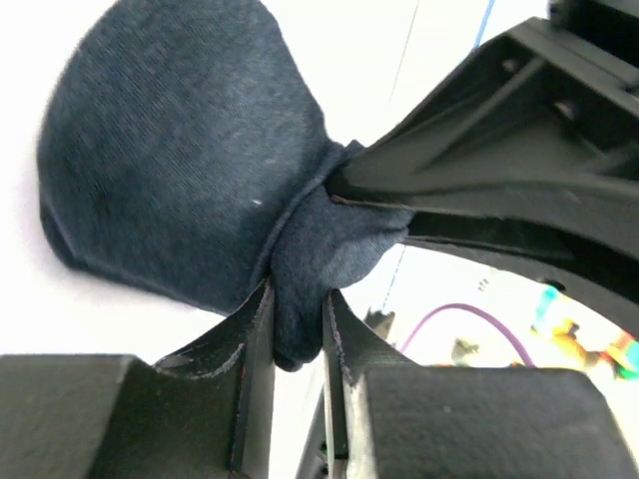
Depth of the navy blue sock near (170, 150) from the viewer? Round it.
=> around 11 centimetres
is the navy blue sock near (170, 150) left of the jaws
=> yes
